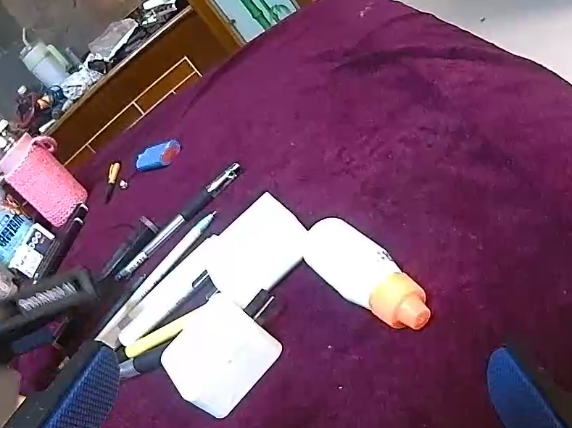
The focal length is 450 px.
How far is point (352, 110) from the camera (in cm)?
34.2
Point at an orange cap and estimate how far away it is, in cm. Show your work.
Location: (396, 301)
Endpoints: (385, 322), (419, 286)
Size in the image = √((419 − 385)² + (322 − 286)²) = 50 px
Real size ≈ 2.0 cm
Depth = focal length × real size / size in the image = 450 × 2.0 / 50 = 18.0 cm
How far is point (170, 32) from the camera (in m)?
1.164
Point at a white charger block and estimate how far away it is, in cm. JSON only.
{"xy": [220, 356], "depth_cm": 19.5}
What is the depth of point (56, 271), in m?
0.502
